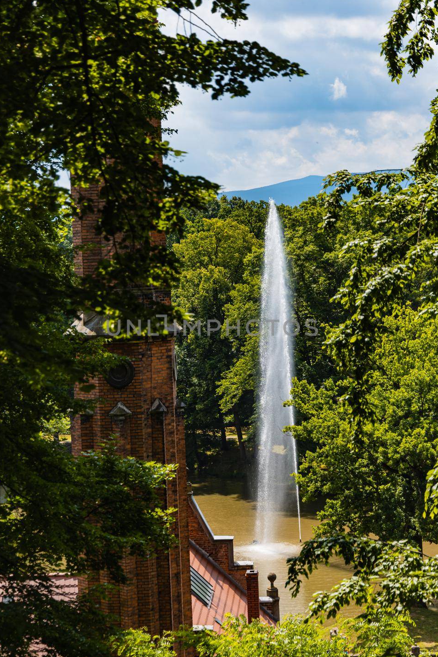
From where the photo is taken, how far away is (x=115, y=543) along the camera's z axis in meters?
6.83

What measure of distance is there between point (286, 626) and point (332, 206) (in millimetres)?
5142

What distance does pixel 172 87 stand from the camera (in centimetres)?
511

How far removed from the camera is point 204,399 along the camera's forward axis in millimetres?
37292

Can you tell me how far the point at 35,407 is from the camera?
22.5 ft

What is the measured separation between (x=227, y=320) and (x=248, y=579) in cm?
2017

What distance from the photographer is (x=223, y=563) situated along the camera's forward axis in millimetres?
16902

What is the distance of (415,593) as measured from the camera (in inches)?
247

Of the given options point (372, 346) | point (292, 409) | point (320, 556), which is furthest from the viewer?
point (292, 409)

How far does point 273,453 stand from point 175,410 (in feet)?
89.8

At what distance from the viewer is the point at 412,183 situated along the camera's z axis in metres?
8.08

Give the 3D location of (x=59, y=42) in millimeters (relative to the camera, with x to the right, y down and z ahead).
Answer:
(-1101, -1967, 4931)

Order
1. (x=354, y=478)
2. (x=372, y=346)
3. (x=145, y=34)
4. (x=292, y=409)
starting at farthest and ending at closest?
(x=292, y=409) > (x=354, y=478) > (x=372, y=346) > (x=145, y=34)

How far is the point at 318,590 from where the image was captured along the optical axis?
23.2m

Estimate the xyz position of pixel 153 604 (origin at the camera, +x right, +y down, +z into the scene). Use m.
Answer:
(-0.90, 3.79, 9.90)

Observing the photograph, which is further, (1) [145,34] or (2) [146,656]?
(2) [146,656]

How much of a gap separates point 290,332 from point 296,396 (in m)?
12.4

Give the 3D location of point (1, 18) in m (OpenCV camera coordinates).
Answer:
(-1.55, -2.20, 5.08)

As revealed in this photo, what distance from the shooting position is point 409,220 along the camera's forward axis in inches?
306

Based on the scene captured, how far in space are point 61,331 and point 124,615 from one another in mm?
4320

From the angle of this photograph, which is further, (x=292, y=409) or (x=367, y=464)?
(x=292, y=409)

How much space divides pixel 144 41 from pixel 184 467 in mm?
7554

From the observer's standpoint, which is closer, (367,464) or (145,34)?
(145,34)
